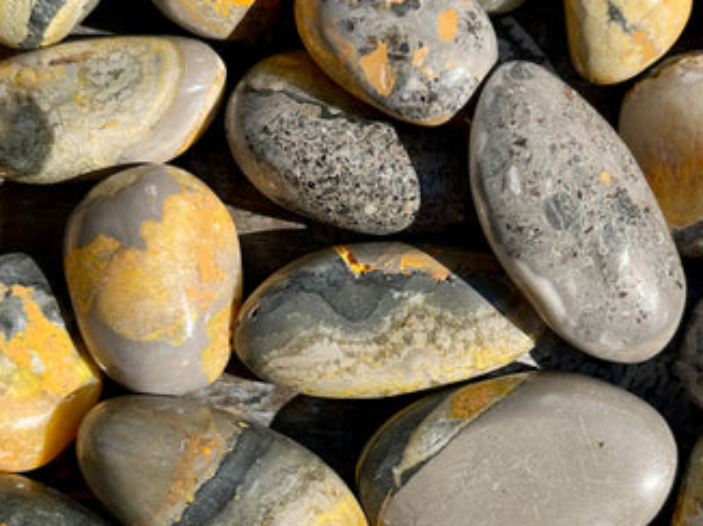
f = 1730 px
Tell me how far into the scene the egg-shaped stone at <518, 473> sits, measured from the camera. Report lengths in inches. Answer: 8.8
